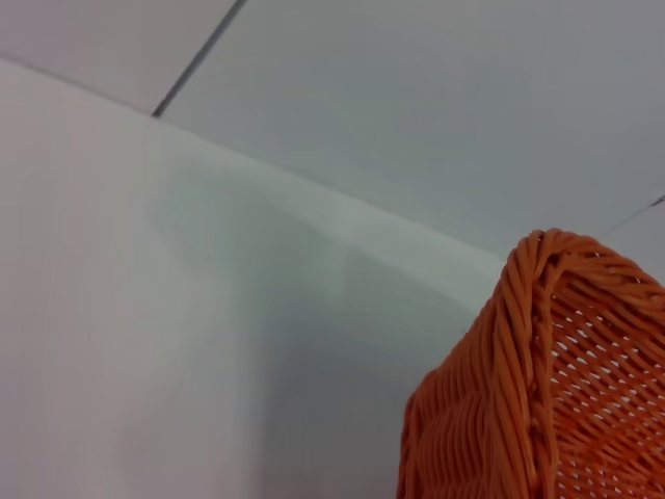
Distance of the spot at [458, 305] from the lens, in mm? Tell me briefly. In camera coordinates, the spot at [458, 305] has a depth of 491 millimeters.
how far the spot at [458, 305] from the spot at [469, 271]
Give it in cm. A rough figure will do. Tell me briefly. Measured in 3D, the distance from the spot at [458, 305] to the spot at [469, 271] is 5 centimeters.
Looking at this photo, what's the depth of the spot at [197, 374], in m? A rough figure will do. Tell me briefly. The spot at [197, 374] has a depth from the camera of 0.31 meters.
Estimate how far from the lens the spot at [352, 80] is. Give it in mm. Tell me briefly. The spot at [352, 80] lies at roughly 365 millimeters from the camera.
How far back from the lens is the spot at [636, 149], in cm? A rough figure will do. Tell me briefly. The distance from the camera to the spot at [636, 149] is 45 centimeters.
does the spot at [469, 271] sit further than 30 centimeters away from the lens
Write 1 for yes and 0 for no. 1
